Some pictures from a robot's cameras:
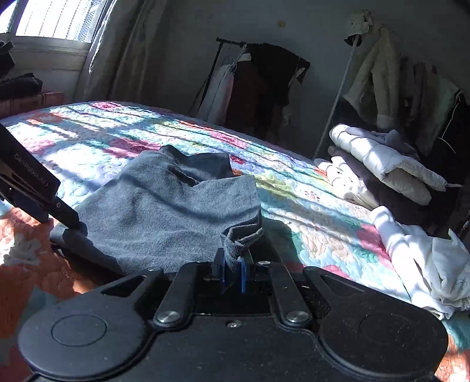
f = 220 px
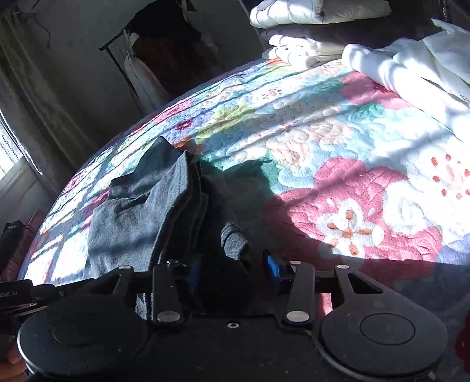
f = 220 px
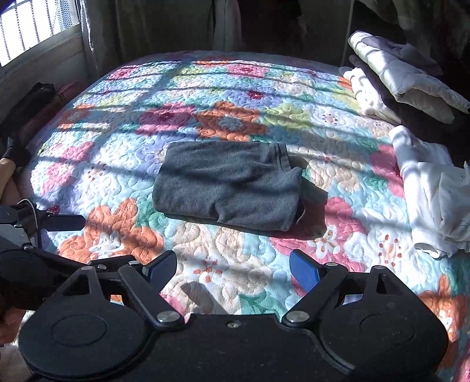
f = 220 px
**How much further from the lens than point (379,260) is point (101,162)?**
about 5.4 inches

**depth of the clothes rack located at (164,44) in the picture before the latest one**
about 35.0 inches

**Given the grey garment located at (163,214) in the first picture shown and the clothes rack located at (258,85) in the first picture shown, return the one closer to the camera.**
the grey garment

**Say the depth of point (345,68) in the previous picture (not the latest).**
about 13.4 inches

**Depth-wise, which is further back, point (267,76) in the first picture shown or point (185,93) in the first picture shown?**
point (185,93) in the first picture shown

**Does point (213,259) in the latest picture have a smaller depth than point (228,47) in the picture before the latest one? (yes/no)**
yes

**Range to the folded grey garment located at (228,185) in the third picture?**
about 13.6 inches

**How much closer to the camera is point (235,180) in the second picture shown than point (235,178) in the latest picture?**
4.0 inches

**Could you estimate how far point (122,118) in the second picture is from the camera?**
about 49.8 inches

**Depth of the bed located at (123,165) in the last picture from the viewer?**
about 16.2 inches

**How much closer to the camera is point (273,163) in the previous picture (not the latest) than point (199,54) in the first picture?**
38.8 inches

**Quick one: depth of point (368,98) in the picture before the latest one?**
about 9.9 inches

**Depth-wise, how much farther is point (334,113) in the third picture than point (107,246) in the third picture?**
about 7.7 inches

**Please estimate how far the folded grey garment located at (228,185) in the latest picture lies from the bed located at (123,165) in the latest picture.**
about 9.3 inches

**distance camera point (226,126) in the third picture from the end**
about 49.5 inches

